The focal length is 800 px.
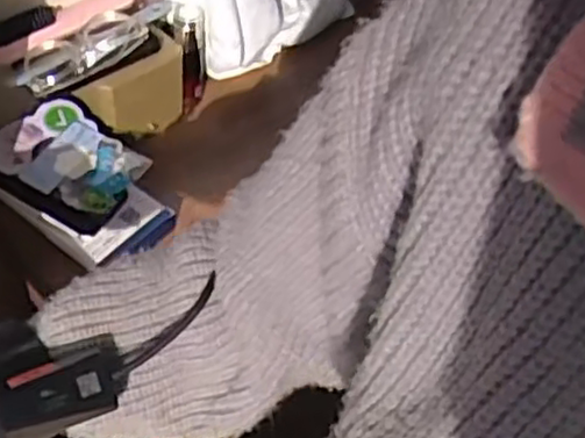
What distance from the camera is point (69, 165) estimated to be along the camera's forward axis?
0.858 meters

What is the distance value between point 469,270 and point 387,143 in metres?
0.053

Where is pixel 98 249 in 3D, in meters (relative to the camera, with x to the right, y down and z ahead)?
(-0.205, 0.032, 0.833)

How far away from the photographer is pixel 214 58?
3.276ft

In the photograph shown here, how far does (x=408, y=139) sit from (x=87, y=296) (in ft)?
0.757

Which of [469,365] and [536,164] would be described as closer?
[536,164]

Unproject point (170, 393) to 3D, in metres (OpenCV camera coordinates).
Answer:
(-0.068, 0.097, 0.439)

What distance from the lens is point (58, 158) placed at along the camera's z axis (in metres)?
0.862

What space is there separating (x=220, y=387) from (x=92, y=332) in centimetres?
7.7

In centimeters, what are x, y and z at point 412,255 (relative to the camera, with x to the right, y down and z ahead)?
(3.8, 1.2, 25.8)

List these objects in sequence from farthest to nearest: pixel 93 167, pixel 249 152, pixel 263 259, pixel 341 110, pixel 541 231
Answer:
pixel 249 152 → pixel 93 167 → pixel 263 259 → pixel 341 110 → pixel 541 231

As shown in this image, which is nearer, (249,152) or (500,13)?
(500,13)

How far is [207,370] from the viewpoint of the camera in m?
0.438

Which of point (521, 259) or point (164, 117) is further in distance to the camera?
point (164, 117)

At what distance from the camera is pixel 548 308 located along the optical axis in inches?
9.15

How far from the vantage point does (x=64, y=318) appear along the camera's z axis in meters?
0.423

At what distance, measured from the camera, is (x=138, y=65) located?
0.913m

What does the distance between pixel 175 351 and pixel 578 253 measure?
0.257 m

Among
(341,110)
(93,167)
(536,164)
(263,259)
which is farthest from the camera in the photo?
(93,167)

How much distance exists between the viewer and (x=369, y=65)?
300 millimetres

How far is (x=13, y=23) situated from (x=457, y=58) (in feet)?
2.441

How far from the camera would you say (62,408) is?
38.9cm

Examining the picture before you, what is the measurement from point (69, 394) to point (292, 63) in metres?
0.794
